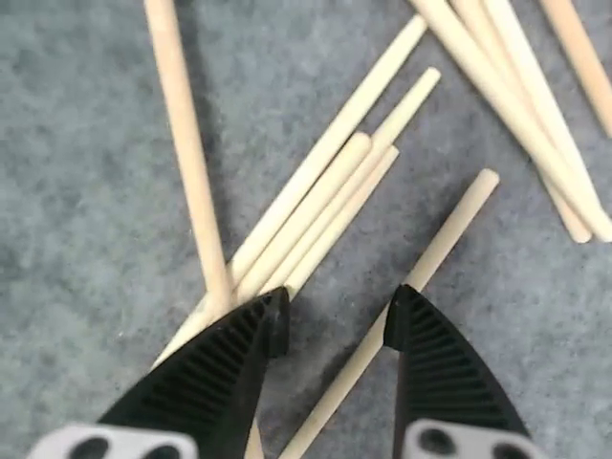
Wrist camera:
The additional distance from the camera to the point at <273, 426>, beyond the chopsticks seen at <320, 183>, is 0.026 m.
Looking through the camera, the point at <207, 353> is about 0.097 m away.
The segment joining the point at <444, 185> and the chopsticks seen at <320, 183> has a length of 0.036 m.
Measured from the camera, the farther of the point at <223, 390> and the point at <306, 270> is the point at <306, 270>.
